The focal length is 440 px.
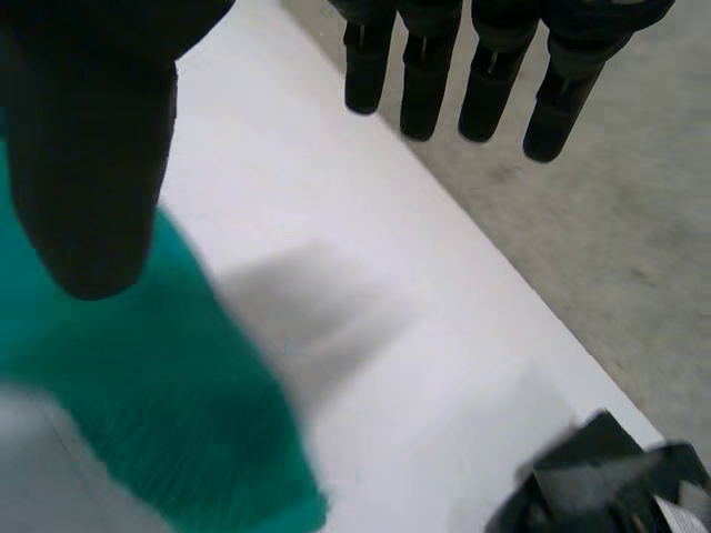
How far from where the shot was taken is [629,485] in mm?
276

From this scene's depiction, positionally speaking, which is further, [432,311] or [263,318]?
[432,311]

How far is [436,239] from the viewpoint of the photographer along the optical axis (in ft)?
1.578

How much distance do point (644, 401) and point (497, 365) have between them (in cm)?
32.1

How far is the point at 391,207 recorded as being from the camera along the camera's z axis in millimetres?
454

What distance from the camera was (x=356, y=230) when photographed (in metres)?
0.376

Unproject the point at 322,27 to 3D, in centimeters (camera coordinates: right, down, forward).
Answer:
(-4.4, -35.8, 66.1)

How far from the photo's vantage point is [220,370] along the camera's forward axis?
206 mm

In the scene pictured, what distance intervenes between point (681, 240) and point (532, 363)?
248 millimetres

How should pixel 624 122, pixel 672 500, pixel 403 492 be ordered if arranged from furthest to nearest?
1. pixel 624 122
2. pixel 672 500
3. pixel 403 492

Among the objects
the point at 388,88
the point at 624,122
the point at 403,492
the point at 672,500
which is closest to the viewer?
the point at 403,492

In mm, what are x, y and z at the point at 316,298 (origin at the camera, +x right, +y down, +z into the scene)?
(-23, 23, 289)

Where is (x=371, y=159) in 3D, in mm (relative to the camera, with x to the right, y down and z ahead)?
(23, -120, 508)

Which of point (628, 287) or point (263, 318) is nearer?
point (263, 318)

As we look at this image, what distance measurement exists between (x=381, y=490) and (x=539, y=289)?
17.65 inches

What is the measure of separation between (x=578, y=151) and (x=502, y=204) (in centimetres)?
11.1

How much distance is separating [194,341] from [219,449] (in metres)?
0.051

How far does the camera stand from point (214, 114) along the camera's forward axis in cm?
35.3

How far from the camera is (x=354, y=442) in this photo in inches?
9.07

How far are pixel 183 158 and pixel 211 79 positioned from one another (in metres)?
0.130

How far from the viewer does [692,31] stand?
1.493 ft

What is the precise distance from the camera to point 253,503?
17.8cm
